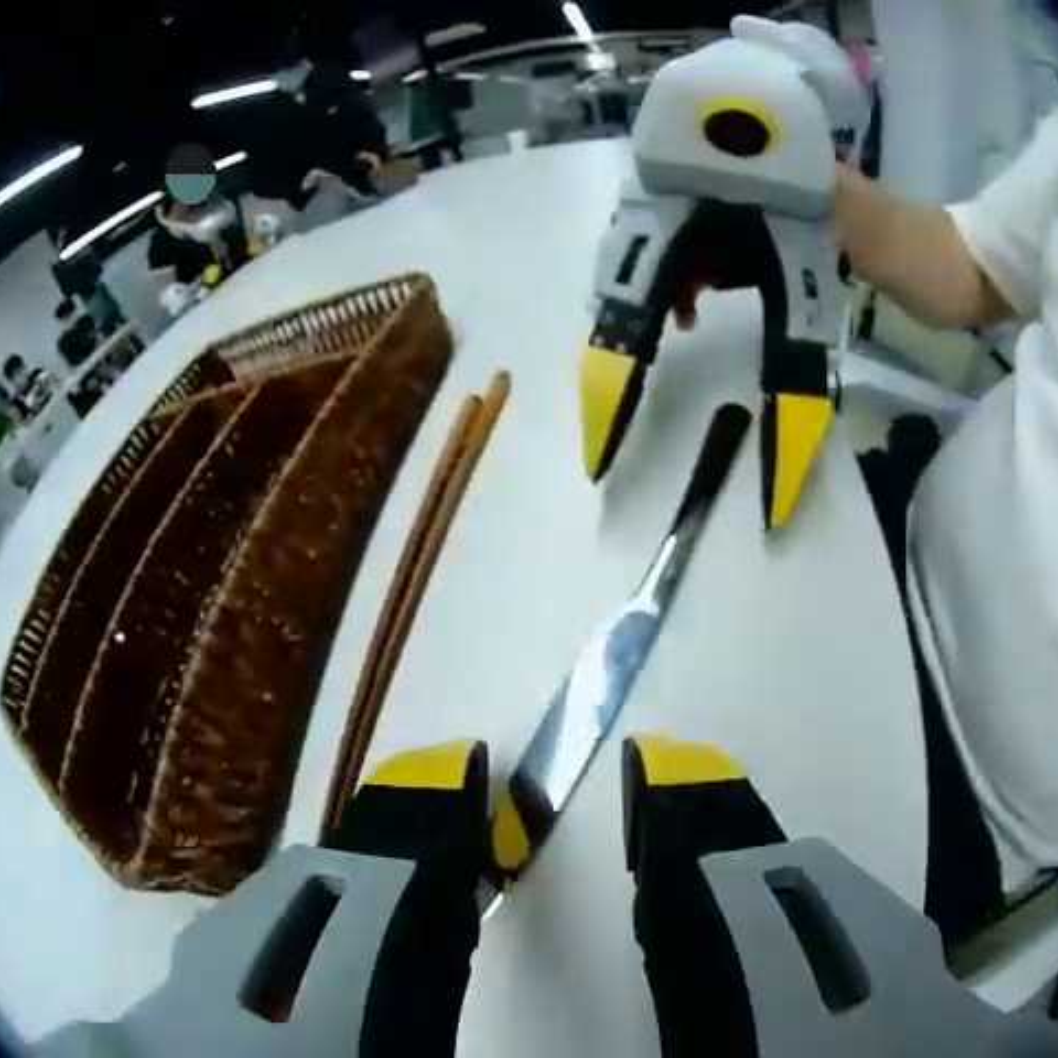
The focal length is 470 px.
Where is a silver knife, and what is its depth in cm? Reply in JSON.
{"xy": [583, 710], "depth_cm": 13.8}
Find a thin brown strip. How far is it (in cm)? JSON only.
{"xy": [474, 419], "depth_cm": 22.7}
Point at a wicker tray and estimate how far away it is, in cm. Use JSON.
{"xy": [170, 655], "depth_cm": 16.8}
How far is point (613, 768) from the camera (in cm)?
12.6
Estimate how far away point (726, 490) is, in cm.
17.9
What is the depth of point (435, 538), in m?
0.188
